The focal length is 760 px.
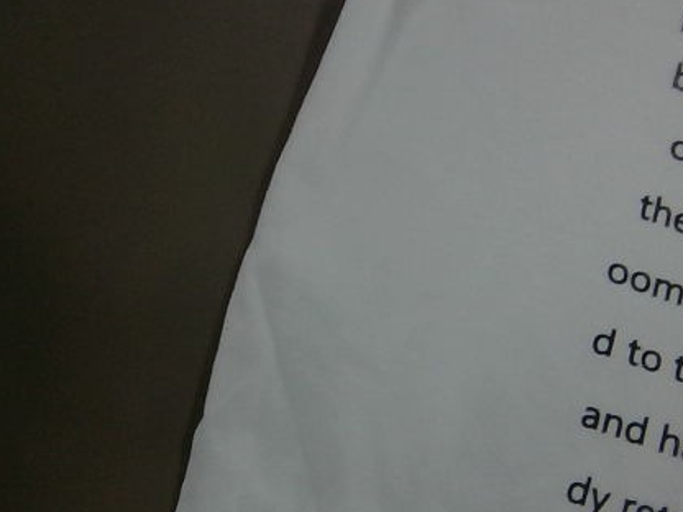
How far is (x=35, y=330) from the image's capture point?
0.21m

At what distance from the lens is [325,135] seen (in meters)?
0.23

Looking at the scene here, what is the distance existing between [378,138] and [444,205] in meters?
0.03

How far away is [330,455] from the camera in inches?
8.41

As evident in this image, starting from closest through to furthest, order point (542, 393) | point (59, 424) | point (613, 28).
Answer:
point (59, 424) → point (542, 393) → point (613, 28)

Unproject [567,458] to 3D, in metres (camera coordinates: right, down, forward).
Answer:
(0.065, 0.059, 0.225)

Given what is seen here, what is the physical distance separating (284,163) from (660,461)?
140mm

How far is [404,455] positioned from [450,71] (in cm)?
11.6

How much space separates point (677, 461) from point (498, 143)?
0.353 feet

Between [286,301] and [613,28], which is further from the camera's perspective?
[613,28]

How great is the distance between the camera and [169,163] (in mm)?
220

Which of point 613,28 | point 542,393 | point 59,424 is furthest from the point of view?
point 613,28

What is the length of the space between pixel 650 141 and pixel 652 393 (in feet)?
0.25

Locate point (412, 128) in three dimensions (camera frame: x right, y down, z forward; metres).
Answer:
(0.021, -0.038, 0.233)

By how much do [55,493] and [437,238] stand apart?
0.13 meters

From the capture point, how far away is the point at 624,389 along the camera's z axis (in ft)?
0.76

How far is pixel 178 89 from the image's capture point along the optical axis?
0.732 feet

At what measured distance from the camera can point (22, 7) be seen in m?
0.22

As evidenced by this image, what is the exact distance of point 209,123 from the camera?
0.22 m

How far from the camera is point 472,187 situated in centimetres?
23.4

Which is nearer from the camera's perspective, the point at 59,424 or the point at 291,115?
the point at 59,424

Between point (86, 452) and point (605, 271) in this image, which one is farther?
point (605, 271)

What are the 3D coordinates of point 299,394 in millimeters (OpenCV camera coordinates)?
(-12, 39, 215)
